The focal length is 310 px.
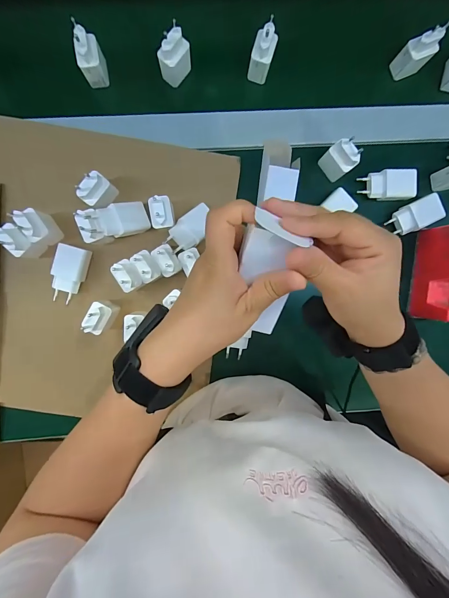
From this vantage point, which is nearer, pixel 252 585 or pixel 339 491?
pixel 252 585

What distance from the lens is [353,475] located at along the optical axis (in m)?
0.183

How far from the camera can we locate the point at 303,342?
46.7 centimetres

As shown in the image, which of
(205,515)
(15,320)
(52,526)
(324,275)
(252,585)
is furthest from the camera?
(15,320)

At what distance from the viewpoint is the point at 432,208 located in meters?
0.429

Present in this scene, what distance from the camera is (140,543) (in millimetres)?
148

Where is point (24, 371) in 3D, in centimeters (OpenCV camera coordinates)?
(-28.5, 10.3, 43.5)

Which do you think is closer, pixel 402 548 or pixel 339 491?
pixel 402 548

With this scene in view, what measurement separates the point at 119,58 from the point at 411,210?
2.241 feet

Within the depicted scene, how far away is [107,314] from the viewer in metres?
0.396

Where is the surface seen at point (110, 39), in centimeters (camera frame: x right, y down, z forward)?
(-24.3, -55.2, 64.9)

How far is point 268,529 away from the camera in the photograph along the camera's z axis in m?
0.158

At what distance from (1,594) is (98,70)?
52.4cm

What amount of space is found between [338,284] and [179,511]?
0.537 ft

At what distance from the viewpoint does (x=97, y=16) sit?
641mm

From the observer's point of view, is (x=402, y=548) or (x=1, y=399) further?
(x=1, y=399)

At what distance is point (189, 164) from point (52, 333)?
321mm

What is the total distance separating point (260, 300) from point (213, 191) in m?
0.325

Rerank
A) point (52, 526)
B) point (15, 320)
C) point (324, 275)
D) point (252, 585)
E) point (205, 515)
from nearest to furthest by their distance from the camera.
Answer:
1. point (252, 585)
2. point (205, 515)
3. point (324, 275)
4. point (52, 526)
5. point (15, 320)

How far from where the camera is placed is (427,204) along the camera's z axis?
430mm

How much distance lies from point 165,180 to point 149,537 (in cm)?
43.9

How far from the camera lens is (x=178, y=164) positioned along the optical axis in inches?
18.25

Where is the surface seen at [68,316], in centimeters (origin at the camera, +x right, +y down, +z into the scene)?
(-22.4, 2.6, 43.8)
